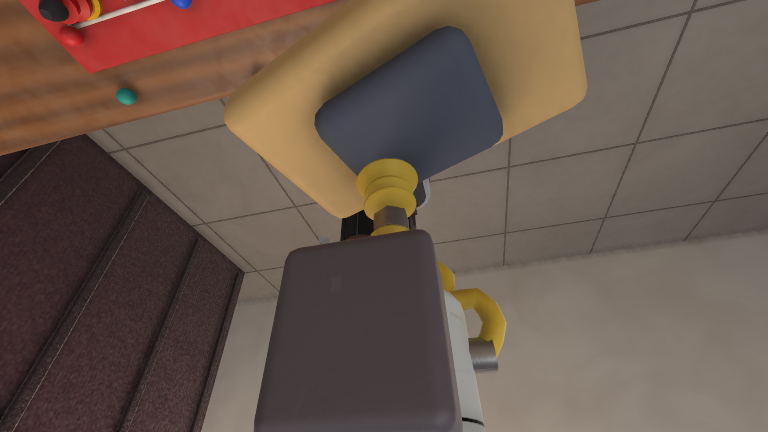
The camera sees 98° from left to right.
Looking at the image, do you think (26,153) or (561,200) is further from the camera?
(561,200)

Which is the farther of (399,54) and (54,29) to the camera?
(54,29)

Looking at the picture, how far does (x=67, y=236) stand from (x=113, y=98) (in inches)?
48.75

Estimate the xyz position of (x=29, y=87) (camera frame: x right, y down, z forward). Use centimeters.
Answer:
(-56.8, -20.6, 53.8)

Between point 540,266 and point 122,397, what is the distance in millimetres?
2529

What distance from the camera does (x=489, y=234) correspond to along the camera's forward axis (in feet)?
7.240

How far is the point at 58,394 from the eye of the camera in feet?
4.176

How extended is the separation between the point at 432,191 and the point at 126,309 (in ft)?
5.332

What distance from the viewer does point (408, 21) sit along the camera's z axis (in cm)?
10.6

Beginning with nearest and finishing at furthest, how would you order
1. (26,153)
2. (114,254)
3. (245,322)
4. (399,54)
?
(399,54) < (26,153) < (114,254) < (245,322)

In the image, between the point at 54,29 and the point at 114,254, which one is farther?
the point at 114,254

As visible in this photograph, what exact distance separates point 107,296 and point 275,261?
101.8cm

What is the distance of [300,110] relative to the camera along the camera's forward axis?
126 mm

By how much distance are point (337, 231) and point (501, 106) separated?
2.054 metres

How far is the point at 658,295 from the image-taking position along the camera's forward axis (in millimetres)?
2130

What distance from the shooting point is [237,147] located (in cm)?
161.5

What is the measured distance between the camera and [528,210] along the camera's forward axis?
2023 mm

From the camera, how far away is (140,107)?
22.41 inches

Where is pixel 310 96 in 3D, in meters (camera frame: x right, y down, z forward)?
(-0.027, -0.044, 0.122)

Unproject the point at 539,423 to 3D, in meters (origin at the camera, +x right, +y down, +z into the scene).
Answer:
(0.871, 1.162, 1.878)

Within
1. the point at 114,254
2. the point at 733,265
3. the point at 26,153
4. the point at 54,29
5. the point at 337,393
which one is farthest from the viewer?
the point at 733,265

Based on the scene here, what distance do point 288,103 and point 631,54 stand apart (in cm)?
164.8

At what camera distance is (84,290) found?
139.8 centimetres
